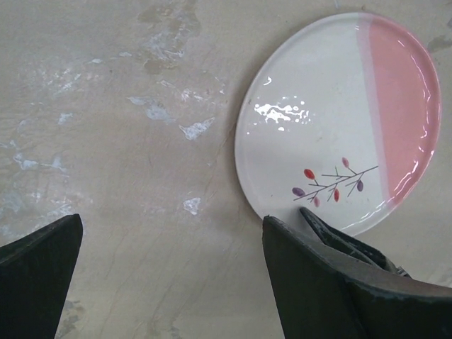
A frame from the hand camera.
[request] Which direction, left or right, aligns the end effector with the cream-and-pink plate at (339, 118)?
[reply] right
[request] How far into the scene is the cream-and-pink plate, counting from the camera in metres? Leave out the unit.
[reply] 0.29
